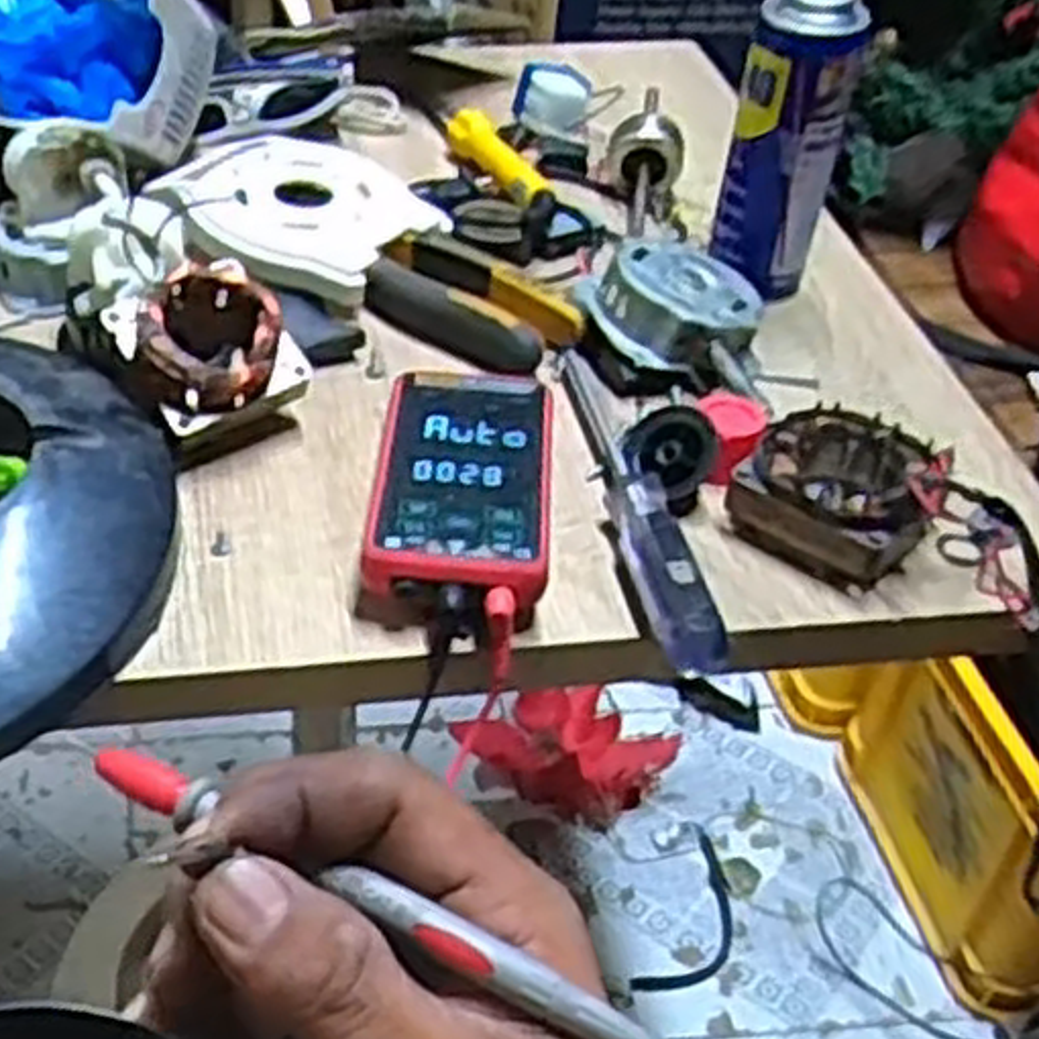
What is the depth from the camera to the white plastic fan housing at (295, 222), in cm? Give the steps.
Edges: (145, 192), (447, 220)
True size across the line of sight: about 16.5 cm
Size in pixels = sqrt((447 - 145)^2 + (220 - 192)^2) = 303 px
Focal length: about 1420 px
Depth = focal length * true size / size in pixels = 1420 * 16.5 / 303 = 77.3 cm
